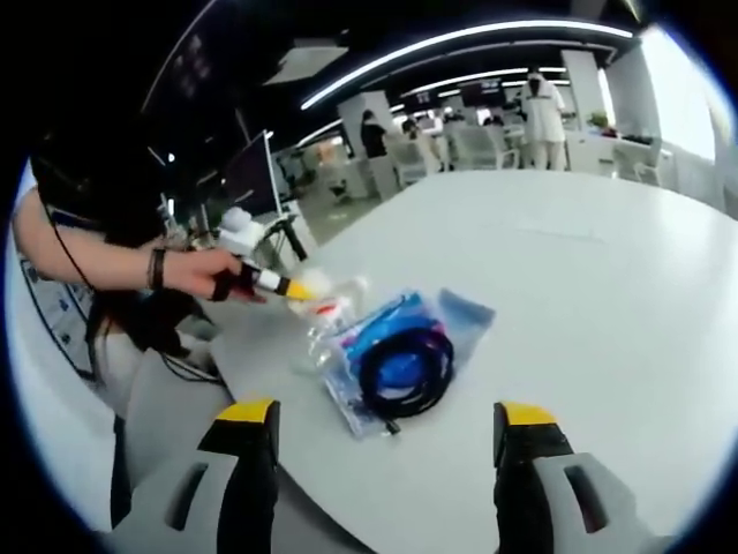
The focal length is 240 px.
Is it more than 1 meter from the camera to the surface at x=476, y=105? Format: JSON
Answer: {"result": true}
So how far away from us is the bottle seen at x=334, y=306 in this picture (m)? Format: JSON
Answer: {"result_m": 0.349}
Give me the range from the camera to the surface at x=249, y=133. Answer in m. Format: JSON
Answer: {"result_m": 0.558}
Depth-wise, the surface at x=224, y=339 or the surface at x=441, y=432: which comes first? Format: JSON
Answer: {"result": "surface at x=441, y=432"}
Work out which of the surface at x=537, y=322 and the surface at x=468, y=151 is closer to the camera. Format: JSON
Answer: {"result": "surface at x=537, y=322"}
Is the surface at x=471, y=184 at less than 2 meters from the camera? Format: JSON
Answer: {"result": true}
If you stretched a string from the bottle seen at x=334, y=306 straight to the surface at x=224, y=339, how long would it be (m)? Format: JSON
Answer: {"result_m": 0.338}
